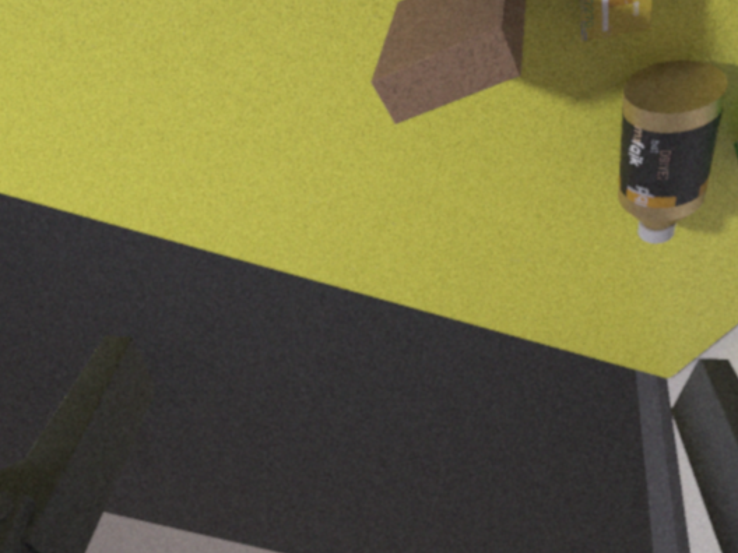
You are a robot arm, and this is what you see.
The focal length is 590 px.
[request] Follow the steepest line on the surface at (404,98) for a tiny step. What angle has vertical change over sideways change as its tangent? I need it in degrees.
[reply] 0°
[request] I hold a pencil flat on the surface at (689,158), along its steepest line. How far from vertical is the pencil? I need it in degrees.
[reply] 70°
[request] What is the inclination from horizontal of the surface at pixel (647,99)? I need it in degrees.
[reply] 90°
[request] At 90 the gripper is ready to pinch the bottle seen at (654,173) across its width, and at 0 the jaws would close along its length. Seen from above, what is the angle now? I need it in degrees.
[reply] 76°
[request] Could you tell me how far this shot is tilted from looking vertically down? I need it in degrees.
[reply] 49°
